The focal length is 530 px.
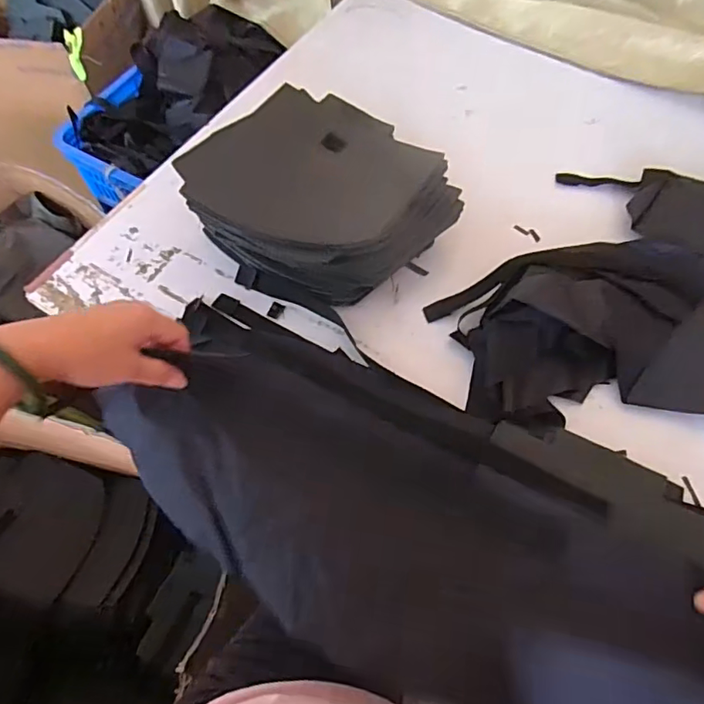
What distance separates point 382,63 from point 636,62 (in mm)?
365

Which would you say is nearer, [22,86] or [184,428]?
[184,428]

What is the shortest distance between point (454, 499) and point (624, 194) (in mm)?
430

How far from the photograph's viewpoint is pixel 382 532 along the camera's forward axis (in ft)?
1.37

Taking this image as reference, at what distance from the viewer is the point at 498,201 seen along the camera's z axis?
2.132 ft

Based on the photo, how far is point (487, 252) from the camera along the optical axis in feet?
2.01

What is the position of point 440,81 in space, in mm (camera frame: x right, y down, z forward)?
(124, -379, 744)

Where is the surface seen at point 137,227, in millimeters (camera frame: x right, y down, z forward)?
(-262, -152, 650)

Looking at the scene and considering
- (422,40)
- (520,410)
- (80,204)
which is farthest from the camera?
(80,204)

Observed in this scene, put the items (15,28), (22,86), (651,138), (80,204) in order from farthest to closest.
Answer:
(15,28) → (22,86) → (80,204) → (651,138)

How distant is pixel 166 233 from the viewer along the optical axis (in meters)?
0.64

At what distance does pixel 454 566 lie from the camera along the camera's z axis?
1.359ft

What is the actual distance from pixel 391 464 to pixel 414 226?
26.0 cm

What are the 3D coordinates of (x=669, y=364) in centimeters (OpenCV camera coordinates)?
(30.5, 1.2, 51.0)

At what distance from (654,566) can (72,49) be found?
1350 millimetres

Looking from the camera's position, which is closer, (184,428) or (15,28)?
(184,428)

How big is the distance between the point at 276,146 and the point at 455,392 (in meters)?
0.33

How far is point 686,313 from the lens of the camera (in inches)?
20.63

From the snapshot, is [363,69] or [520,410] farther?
[363,69]

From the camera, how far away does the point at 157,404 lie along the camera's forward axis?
45.7 centimetres

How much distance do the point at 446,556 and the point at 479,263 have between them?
0.33 meters

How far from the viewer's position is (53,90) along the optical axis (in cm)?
114.7

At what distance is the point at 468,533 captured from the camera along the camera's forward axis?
42.4 cm
